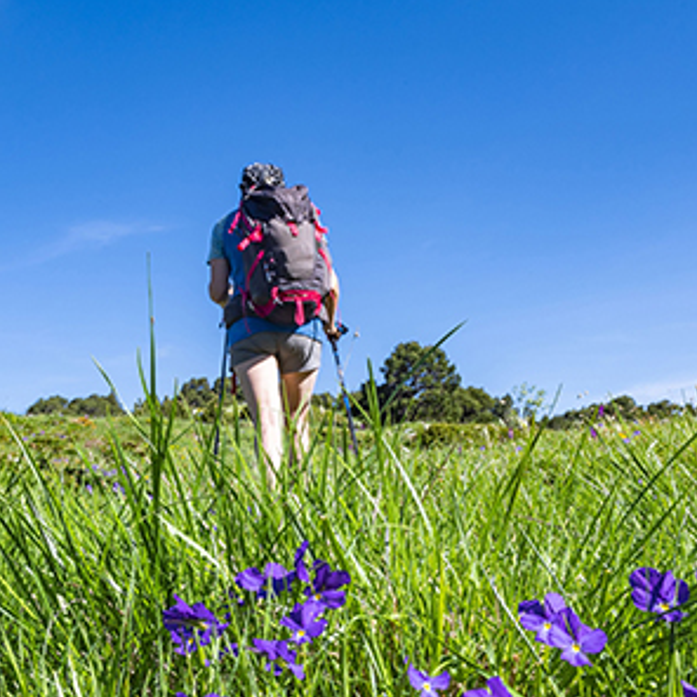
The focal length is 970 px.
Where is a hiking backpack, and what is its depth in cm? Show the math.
Position in the image: (279, 257)
Opposite edges: (276, 189), (281, 321)
Span in pixels = sqrt((281 - 276)^2 + (321 - 189)^2) = 132 px
Actual span ≈ 67.6 cm
Depth = focal length * actual span / span in pixels = 970 * 67.6 / 132 = 496.8 cm
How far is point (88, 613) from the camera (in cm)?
225.3
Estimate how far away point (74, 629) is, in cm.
222.4
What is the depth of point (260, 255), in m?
4.96
